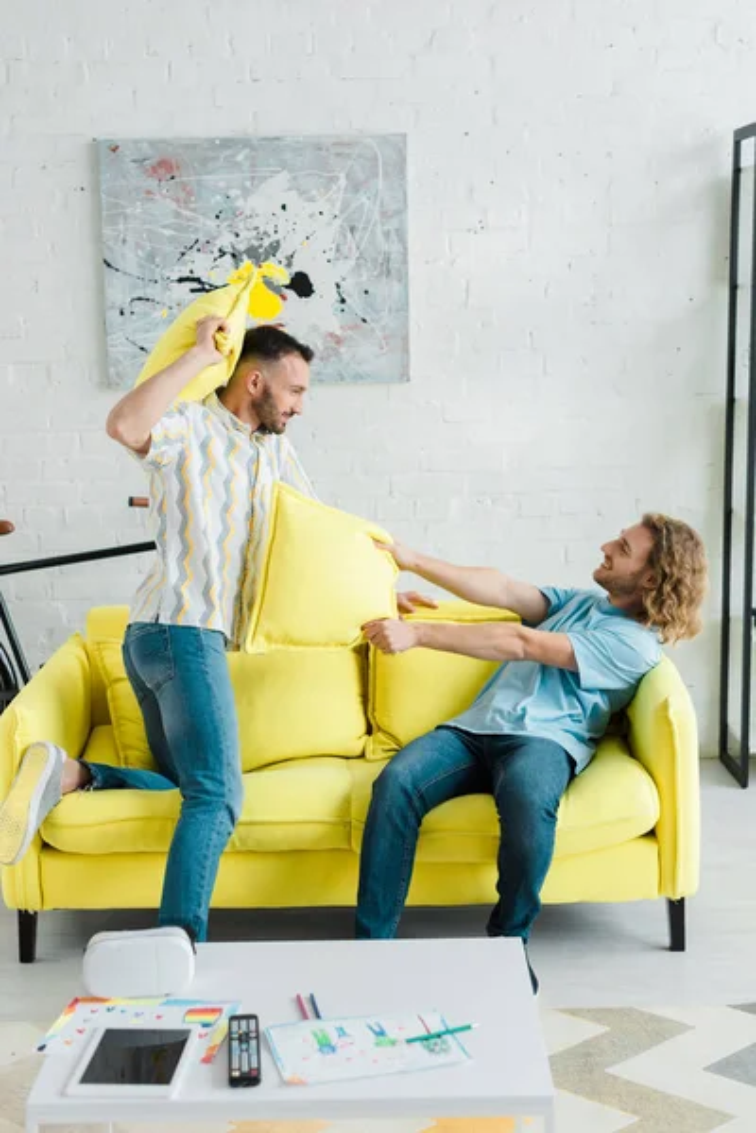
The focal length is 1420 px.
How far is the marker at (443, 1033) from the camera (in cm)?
198.0
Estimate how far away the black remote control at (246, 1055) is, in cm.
191.5
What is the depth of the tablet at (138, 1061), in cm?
190.7
